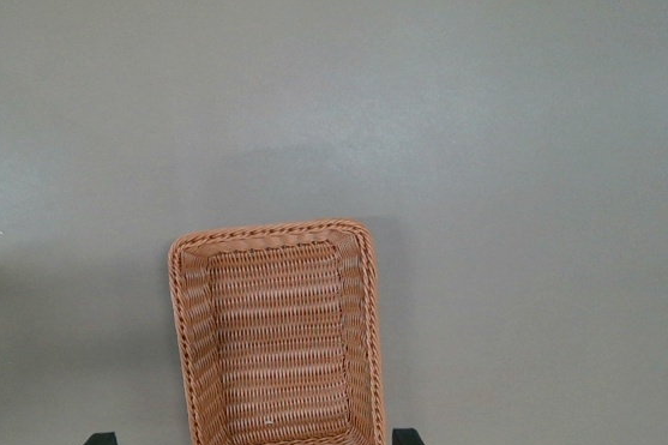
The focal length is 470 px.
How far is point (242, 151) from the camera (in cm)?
57.8
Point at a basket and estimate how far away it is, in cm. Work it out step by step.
Location: (275, 302)
Edge pixels: (182, 365), (378, 347)
Size in pixels = sqrt((378 - 182)^2 + (365 - 347)^2) = 197 px
Actual size ≈ 23.9 cm
Depth = focal length * actual size / size in pixels = 470 * 23.9 / 197 = 57.0 cm
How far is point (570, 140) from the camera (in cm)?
56.9
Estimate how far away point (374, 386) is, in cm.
56.5
